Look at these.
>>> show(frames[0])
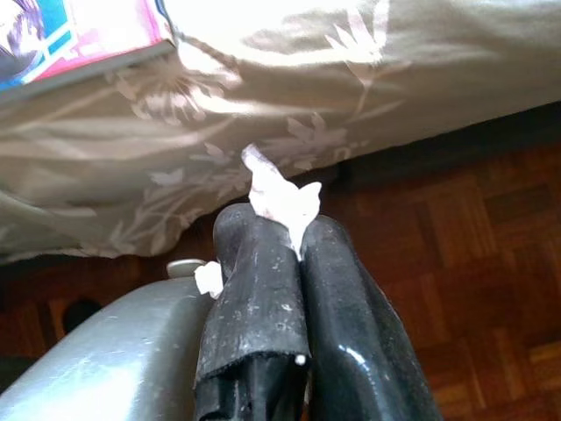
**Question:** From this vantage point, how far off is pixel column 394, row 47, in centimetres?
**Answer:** 23.9

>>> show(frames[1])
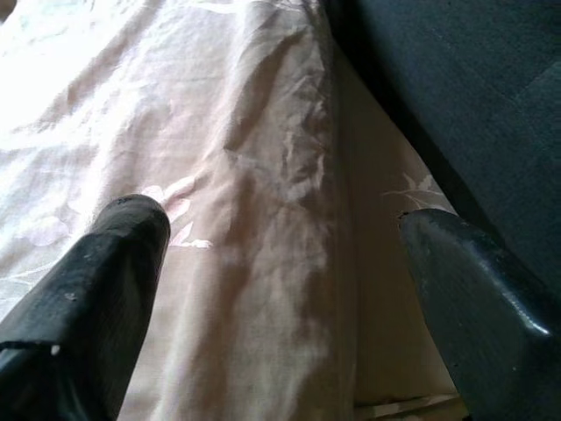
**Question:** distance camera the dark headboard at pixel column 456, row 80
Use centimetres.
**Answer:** 32.4

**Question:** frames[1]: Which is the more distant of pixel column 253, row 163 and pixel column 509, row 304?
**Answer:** pixel column 253, row 163

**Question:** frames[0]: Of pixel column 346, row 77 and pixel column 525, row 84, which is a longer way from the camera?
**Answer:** pixel column 525, row 84

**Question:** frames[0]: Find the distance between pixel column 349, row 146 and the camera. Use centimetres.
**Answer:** 32.2

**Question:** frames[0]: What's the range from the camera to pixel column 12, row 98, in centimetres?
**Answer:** 21.9

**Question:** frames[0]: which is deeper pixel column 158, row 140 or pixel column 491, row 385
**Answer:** pixel column 491, row 385

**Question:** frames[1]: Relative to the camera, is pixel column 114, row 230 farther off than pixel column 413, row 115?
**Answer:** No

